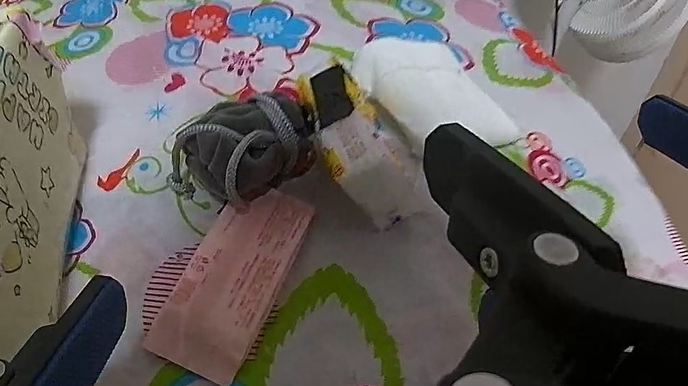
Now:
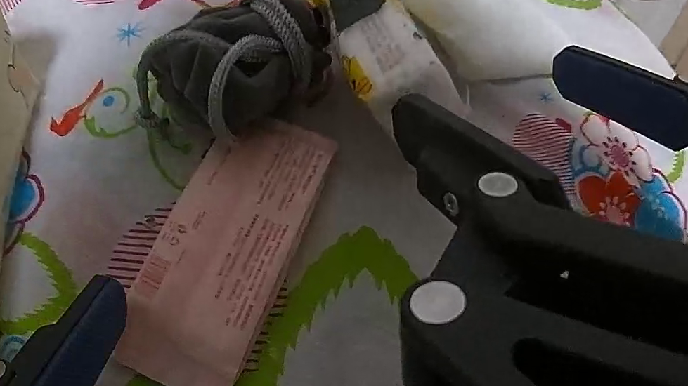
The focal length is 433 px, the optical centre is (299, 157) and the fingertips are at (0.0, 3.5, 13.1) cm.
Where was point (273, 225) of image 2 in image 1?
[270, 260]
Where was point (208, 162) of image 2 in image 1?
[223, 216]
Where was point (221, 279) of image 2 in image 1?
[232, 295]
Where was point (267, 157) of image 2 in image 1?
[265, 214]
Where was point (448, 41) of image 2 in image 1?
[405, 126]
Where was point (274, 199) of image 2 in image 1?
[270, 243]
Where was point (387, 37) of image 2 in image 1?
[355, 136]
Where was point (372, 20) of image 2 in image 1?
[345, 121]
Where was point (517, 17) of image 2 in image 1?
[466, 103]
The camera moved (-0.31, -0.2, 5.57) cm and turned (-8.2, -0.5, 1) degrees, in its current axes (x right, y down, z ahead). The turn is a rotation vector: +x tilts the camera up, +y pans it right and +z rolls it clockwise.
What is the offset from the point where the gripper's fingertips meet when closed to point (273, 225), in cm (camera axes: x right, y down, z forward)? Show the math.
Match in image 1: (270, 260)
Lens distortion: too large to triangulate
Depth ≈ 12.4 cm
Right of the camera = (x - centre x) · depth / focal length = (273 - 299) · 12.4 / 433 = -0.7 cm
Down from the camera = (y - centre y) · depth / focal length = (225 - 157) · 12.4 / 433 = 1.9 cm
From the fingertips = (right, down, depth) - fingertips = (-0.7, 1.9, 12.4) - (0.0, 3.5, 13.1) = (-0.7, -1.6, -0.7) cm
Would the fingertips close on that exact spot? maybe
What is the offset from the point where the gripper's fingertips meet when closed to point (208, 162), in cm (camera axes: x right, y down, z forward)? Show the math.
Match in image 1: (223, 216)
Lens distortion: small
With the camera's turn undone = (223, 216) rotated by (8.2, 0.5, -1) degrees = (228, 155)
Shift in x = 228 - 208 = 20 px
Pixels from centre = 228 - 299 = -71 px
Depth = (focal length · move right - pixels from centre · move ahead) / shift = (433 · (-0.31) - (-71) · 5.57) / 20 = (-134.23 - (-395.47)) / 20 = 261.24 / 20 = 13.1 cm
Right of the camera = (x - centre x) · depth / focal length = (208 - 299) · 13.1 / 433 = -2.8 cm
Down from the camera = (y - centre y) · depth / focal length = (162 - 157) · 13.1 / 433 = 0.2 cm
From the fingertips = (right, down, depth) - fingertips = (-2.8, 0.2, 13.1) - (0.0, 3.5, 13.1) = (-2.8, -3.3, 0.0) cm
Would the fingertips close on that exact spot? no
